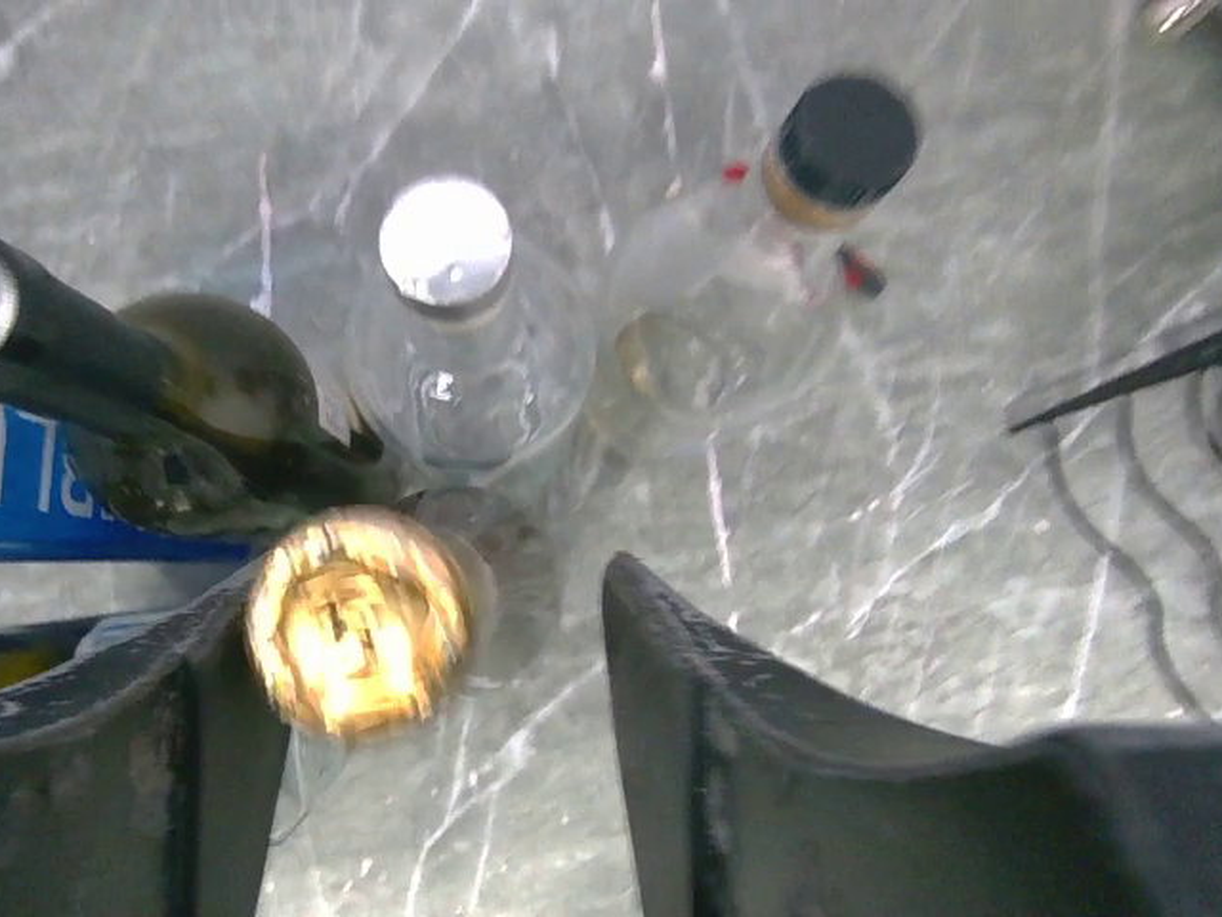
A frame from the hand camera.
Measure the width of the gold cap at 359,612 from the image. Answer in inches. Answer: 1.1
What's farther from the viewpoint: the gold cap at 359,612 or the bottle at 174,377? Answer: bottle
